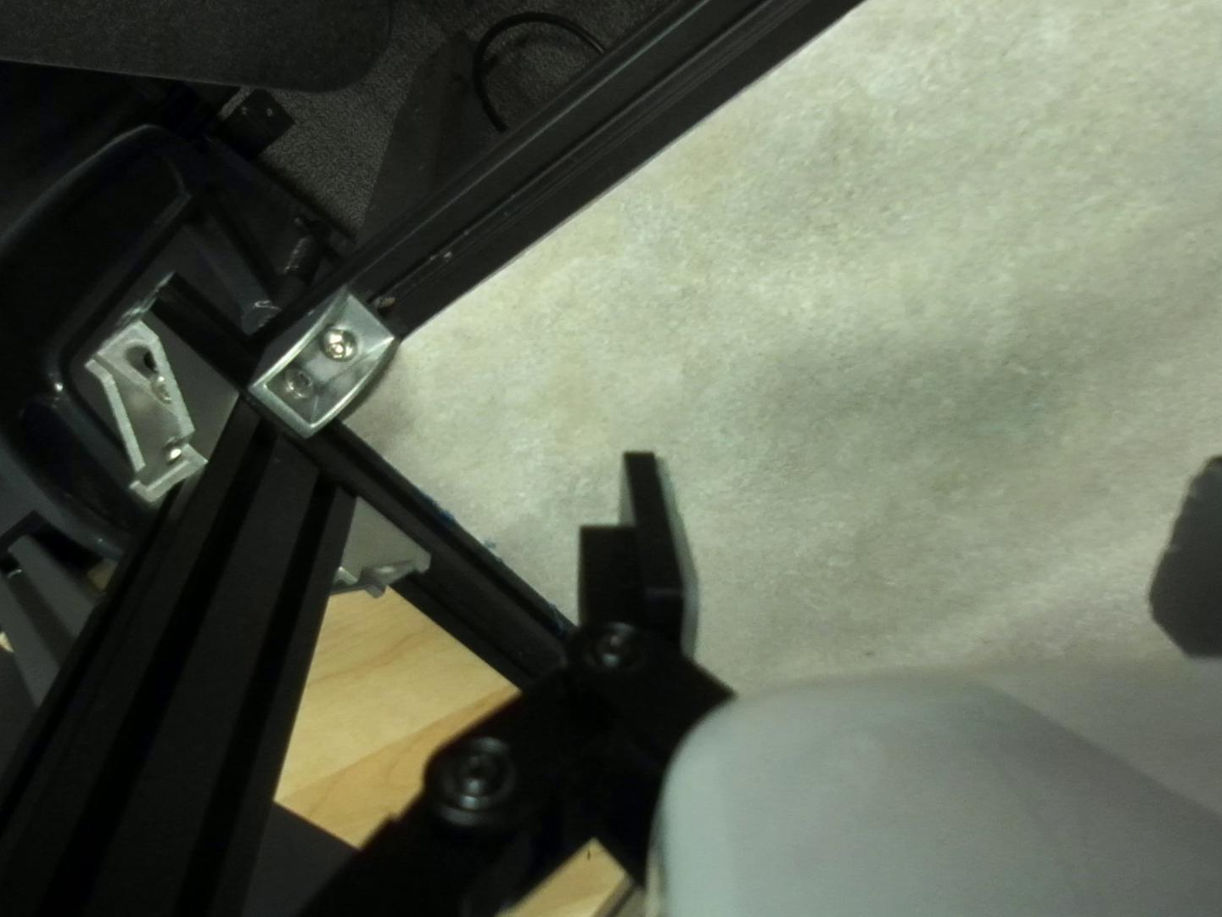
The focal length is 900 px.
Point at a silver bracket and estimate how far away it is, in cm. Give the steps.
Pixel: (324, 361)
Edge pixels: (272, 410), (373, 314)
Apparent size = sqrt((373 - 272)^2 + (410 - 314)^2) = 139 px
Real size ≈ 3.4 cm
Depth = focal length * real size / apparent size = 900 * 3.4 / 139 = 22.0 cm
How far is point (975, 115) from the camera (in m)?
0.20
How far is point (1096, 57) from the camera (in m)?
0.19
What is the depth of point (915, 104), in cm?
19.7
